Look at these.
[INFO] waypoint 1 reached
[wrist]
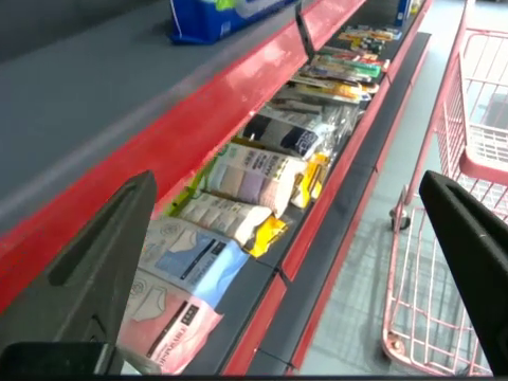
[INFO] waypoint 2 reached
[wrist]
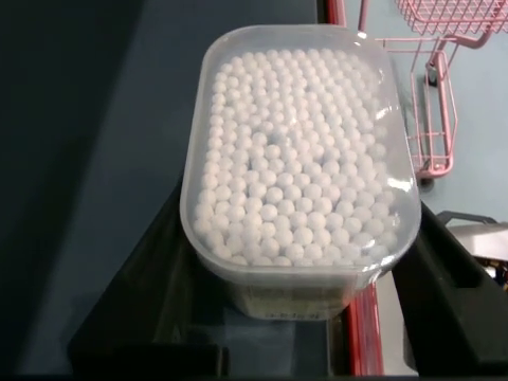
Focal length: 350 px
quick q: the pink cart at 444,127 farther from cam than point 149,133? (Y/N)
Y
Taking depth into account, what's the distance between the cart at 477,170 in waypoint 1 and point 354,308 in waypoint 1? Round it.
74cm
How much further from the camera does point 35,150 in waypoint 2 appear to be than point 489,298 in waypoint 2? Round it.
14cm
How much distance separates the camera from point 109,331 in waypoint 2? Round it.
8cm
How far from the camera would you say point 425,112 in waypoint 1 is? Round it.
193cm
